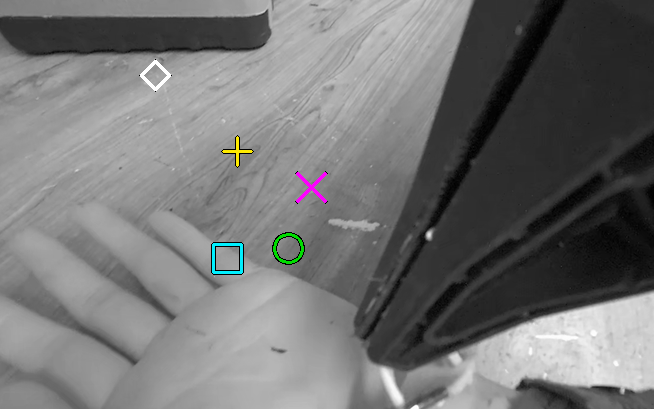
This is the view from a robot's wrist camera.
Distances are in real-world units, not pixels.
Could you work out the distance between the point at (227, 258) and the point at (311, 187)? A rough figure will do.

roughly 3 inches

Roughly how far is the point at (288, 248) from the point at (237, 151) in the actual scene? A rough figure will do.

roughly 3 inches

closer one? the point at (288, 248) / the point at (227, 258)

the point at (227, 258)

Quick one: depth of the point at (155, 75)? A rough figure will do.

roughly 13 inches

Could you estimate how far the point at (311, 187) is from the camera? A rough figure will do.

roughly 10 inches

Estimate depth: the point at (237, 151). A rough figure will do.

roughly 11 inches

